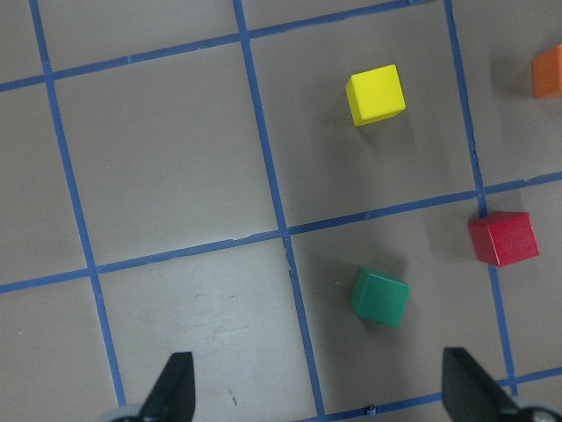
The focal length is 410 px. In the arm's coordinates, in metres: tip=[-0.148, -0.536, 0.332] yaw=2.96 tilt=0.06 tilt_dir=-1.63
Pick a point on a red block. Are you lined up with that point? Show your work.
Red block: at (504, 239)
Going straight down, the gripper lands at: (296, 247)
Gap right in the image: about 0.228 m
Gap up in the image: about 0.013 m
Image right, in the arm's axes = (cos(yaw), sin(yaw)) = (cos(2.96), sin(2.96)) = (-0.984, 0.181)
Image up, in the arm's axes = (-sin(yaw), cos(yaw)) = (-0.181, -0.984)
Move = gap right * image right + gap up * image up = 0.228 * (-0.984, 0.181) + 0.013 * (-0.181, -0.984) = (-0.227, 0.028) m
New position = tip + move = (-0.148, -0.536) + (-0.227, 0.028) = (-0.375, -0.508) m
Distance to move = sqrt((-0.227)^2 + 0.028^2) = 0.229 m
Lined up (within 0.02 m)? 0.229 >= 0.02, so no
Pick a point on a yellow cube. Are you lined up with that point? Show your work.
Yellow cube: at (375, 97)
Going straight down, the gripper lands at: (296, 247)
Gap right in the image: about 0.086 m
Gap up in the image: about 0.168 m
Image right, in the arm's axes = (cos(yaw), sin(yaw)) = (cos(2.96), sin(2.96)) = (-0.984, 0.181)
Image up, in the arm's axes = (-sin(yaw), cos(yaw)) = (-0.181, -0.984)
Move = gap right * image right + gap up * image up = 0.086 * (-0.984, 0.181) + 0.168 * (-0.181, -0.984) = (-0.115, -0.150) m
New position = tip + move = (-0.148, -0.536) + (-0.115, -0.150) = (-0.263, -0.686) m
Distance to move = sqrt((-0.115)^2 + (-0.150)^2) = 0.189 m
Lined up (within 0.02 m)? 0.189 >= 0.02, so no
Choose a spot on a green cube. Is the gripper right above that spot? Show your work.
Green cube: at (379, 298)
Going straight down, the gripper lands at: (296, 247)
Gap right in the image: about 0.092 m
Gap up in the image: about -0.051 m
Image right, in the arm's axes = (cos(yaw), sin(yaw)) = (cos(2.96), sin(2.96)) = (-0.984, 0.181)
Image up, in the arm's axes = (-sin(yaw), cos(yaw)) = (-0.181, -0.984)
Move = gap right * image right + gap up * image up = 0.092 * (-0.984, 0.181) + (-0.051) * (-0.181, -0.984) = (-0.081, 0.067) m
New position = tip + move = (-0.148, -0.536) + (-0.081, 0.067) = (-0.229, -0.469) m
Distance to move = sqrt((-0.081)^2 + 0.067^2) = 0.105 m
Lined up (within 0.02 m)? 0.105 >= 0.02, so no
